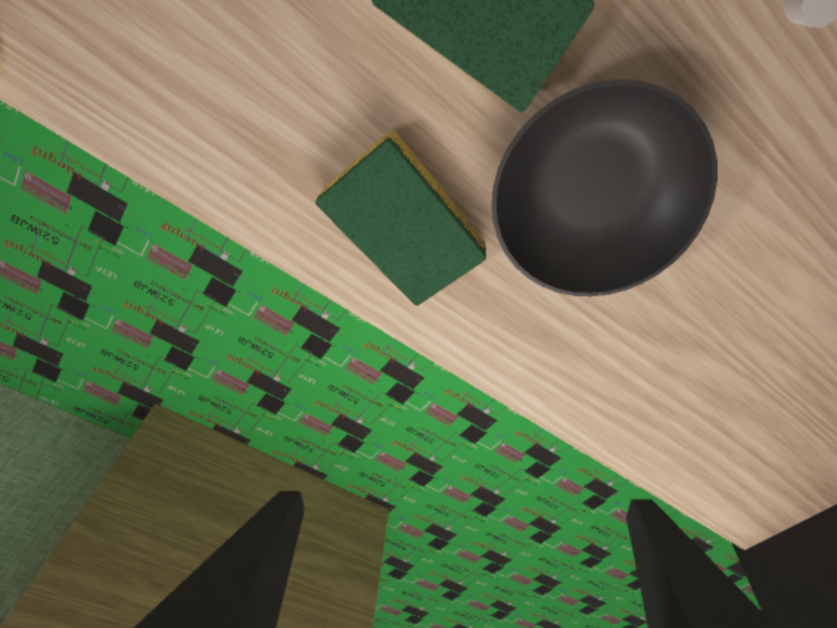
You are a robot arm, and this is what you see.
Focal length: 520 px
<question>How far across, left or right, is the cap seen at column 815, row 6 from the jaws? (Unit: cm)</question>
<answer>17.9 to the right</answer>
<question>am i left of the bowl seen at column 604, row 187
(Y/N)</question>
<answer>Y.</answer>
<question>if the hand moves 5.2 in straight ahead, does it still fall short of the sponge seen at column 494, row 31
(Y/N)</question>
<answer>Y.</answer>
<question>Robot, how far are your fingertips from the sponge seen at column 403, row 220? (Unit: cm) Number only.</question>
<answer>24.0</answer>
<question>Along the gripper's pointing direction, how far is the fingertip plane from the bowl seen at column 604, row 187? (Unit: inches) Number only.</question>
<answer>10.1</answer>
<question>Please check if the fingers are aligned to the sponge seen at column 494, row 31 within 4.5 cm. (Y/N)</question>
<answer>N.</answer>
